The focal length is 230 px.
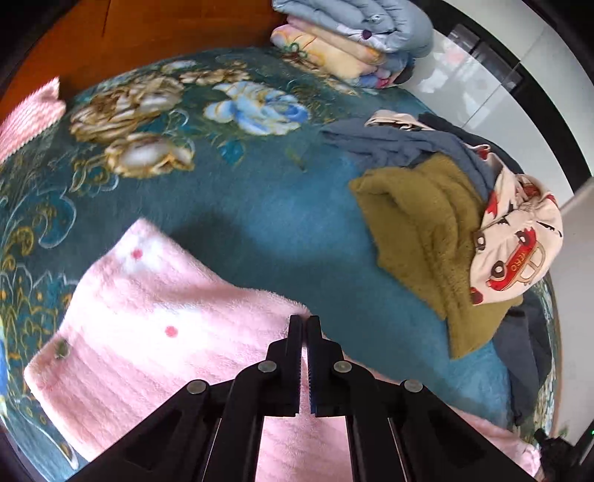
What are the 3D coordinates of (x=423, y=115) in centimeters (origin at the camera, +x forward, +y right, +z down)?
(28.9, 20.9, -24.8)

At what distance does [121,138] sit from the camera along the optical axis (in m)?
0.193

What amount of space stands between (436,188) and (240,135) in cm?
26.7

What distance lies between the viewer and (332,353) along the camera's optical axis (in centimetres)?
8.4

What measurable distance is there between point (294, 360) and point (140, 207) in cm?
19.5

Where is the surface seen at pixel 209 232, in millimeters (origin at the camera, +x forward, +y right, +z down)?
(189, -80, -25)

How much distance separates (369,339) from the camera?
0.197m

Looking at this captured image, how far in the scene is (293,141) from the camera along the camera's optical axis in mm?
297

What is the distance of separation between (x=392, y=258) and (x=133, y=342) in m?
0.259

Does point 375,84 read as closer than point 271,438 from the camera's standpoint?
No

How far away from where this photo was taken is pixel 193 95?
27.6cm

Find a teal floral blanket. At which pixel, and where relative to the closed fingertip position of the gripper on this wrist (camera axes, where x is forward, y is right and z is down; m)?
(230,193), offset (0.085, -0.070, -0.103)

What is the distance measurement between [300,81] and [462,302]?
0.570 metres

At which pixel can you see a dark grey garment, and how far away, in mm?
(401, 145), 253 mm

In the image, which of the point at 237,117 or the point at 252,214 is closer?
the point at 252,214

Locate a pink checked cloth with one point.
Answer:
(29, 111)

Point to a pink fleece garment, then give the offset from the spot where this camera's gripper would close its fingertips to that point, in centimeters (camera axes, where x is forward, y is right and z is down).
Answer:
(156, 333), offset (-0.5, -9.6, 1.4)

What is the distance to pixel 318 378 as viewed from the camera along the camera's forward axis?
0.071m

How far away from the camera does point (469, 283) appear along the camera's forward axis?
214mm

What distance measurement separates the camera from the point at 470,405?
0.200 m

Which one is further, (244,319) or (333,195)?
(333,195)

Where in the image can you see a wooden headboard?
(148, 29)
